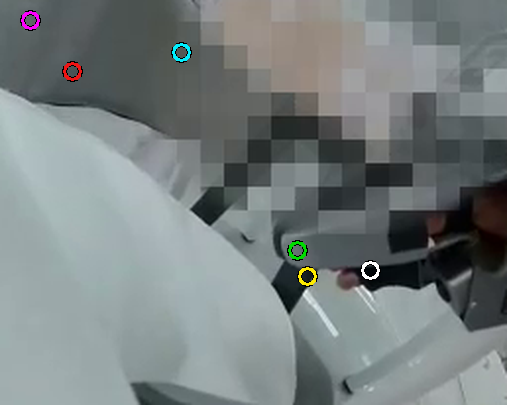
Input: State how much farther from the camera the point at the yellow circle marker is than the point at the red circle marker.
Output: 9.6 centimeters
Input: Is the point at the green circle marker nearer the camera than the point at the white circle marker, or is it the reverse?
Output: the point at the green circle marker
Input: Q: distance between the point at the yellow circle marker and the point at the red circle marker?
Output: 36.0 centimeters
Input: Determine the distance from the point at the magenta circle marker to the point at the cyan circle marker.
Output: 17.1 centimeters
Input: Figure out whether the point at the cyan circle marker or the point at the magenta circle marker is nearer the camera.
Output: the point at the magenta circle marker
